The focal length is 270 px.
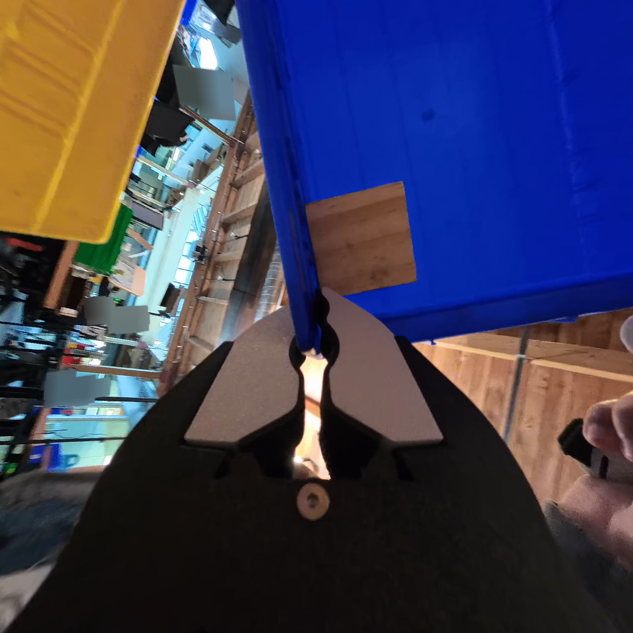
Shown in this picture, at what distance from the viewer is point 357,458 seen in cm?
7.1

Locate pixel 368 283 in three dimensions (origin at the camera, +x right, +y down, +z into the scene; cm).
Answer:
(2.7, -1.7, 13.7)

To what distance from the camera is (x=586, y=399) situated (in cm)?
182.2

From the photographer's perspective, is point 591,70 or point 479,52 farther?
point 479,52

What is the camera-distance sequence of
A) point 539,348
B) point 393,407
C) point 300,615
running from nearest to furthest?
1. point 300,615
2. point 393,407
3. point 539,348

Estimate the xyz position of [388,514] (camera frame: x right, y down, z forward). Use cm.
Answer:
(1.3, 3.5, 4.7)

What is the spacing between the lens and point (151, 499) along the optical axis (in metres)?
0.052

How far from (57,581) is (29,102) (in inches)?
7.02

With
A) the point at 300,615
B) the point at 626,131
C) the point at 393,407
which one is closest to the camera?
the point at 300,615

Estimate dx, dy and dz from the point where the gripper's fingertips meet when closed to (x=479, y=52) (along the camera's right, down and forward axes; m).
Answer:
(0.111, -0.169, 0.036)

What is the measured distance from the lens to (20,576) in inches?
10.55

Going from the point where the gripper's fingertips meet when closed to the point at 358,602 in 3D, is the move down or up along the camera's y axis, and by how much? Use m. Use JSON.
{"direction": "down", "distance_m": 0.051}

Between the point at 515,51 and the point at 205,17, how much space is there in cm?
397.4

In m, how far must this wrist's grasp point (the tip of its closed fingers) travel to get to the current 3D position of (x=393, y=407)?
0.083

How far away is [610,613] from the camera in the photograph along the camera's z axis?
0.414ft

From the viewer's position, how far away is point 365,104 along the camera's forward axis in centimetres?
18.7

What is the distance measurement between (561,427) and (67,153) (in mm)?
2686

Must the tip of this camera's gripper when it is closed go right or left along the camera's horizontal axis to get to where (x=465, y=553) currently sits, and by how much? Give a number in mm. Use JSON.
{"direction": "right", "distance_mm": 25}

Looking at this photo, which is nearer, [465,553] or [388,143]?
[465,553]

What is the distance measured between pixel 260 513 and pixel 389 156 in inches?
8.28

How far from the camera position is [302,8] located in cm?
18.9

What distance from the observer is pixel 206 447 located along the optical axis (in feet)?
0.204

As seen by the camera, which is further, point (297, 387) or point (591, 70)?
point (591, 70)

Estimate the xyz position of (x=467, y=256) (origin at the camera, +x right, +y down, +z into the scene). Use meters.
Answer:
(0.102, -0.041, 0.180)

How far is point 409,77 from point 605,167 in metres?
0.136

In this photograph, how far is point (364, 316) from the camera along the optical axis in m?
0.107

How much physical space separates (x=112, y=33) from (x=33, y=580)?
1.495ft
